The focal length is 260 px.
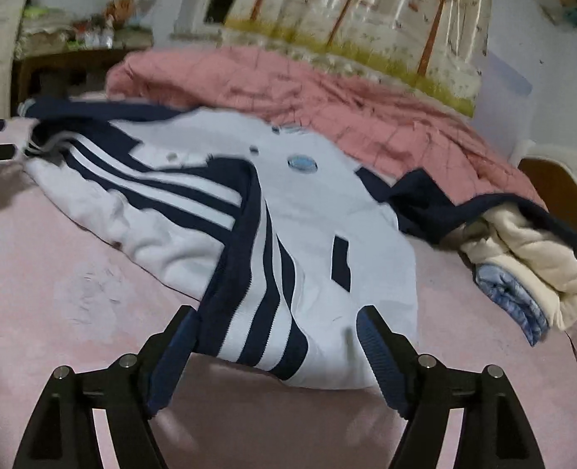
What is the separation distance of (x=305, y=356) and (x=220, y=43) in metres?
1.458

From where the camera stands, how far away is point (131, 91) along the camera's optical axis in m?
0.637

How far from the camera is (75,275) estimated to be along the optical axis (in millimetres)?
142

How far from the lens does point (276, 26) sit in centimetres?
91.7

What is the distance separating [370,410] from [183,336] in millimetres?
132

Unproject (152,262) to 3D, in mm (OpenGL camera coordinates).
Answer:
(-98, -19, -166)

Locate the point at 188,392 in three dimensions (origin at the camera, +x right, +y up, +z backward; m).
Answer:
(-0.055, -0.088, -0.115)

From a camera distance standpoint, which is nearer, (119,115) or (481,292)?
(481,292)

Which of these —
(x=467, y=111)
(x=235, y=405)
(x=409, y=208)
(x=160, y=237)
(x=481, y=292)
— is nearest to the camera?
(x=235, y=405)

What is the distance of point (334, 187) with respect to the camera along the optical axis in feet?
1.425

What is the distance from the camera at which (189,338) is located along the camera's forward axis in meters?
0.092

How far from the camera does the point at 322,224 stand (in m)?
0.311

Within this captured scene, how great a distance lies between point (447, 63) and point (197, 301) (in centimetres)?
140.4

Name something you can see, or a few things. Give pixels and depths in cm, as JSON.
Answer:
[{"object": "jacket", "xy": [313, 210], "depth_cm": 34.0}]

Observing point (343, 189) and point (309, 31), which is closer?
point (343, 189)

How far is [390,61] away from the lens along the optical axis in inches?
36.13

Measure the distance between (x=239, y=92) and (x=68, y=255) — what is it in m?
0.668

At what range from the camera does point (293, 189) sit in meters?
0.381
